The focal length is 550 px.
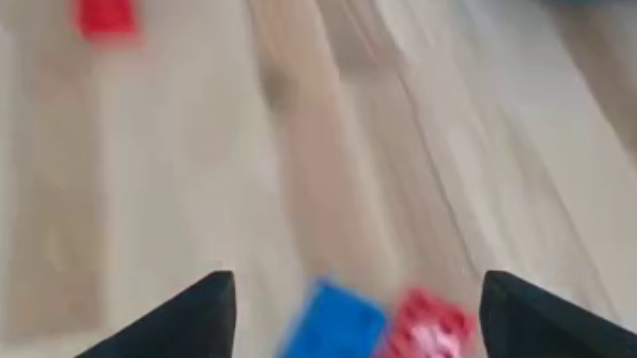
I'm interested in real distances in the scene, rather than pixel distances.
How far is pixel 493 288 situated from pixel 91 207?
0.212 metres

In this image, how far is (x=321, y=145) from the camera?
0.912 feet

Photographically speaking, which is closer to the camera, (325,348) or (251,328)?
(325,348)

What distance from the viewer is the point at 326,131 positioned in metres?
0.282

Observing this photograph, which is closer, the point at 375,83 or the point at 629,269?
the point at 629,269

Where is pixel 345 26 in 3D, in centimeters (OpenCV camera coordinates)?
(1.5, -8.9, 32.0)

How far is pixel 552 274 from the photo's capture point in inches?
9.59

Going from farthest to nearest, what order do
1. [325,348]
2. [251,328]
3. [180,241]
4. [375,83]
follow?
[375,83], [180,241], [251,328], [325,348]

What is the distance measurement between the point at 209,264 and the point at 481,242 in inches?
4.94

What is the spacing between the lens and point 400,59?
0.307 meters

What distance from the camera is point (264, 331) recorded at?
22.9cm

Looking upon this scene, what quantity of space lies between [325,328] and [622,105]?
20.5 centimetres

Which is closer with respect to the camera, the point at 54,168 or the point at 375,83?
the point at 54,168

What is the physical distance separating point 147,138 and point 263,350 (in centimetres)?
12.6

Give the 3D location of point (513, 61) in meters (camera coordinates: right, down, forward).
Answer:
(0.109, -0.066, 0.308)

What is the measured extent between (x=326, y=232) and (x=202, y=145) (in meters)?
0.080

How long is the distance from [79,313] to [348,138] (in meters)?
0.151

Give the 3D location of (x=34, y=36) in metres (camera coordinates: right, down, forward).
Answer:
(-0.166, -0.083, 0.315)

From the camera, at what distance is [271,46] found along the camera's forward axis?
1.023ft

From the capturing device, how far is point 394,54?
0.309m

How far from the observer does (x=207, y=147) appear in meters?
0.277

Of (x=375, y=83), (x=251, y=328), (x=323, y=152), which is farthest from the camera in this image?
(x=375, y=83)

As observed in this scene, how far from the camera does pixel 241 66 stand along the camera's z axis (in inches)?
11.98
